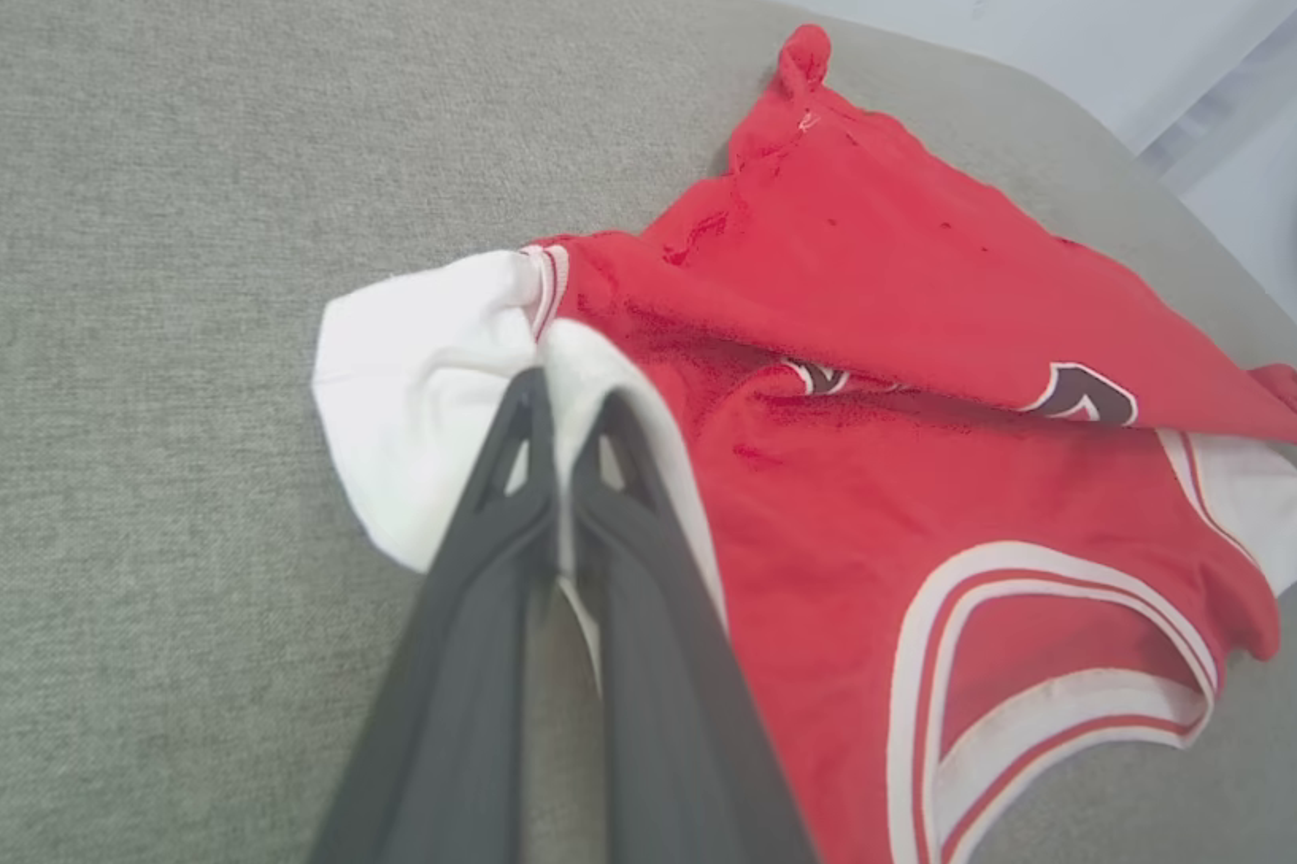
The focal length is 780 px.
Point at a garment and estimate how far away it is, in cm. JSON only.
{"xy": [1018, 526], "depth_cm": 25.8}
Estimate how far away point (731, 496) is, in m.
0.217
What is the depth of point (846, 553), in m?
0.223
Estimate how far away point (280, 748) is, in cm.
14.9
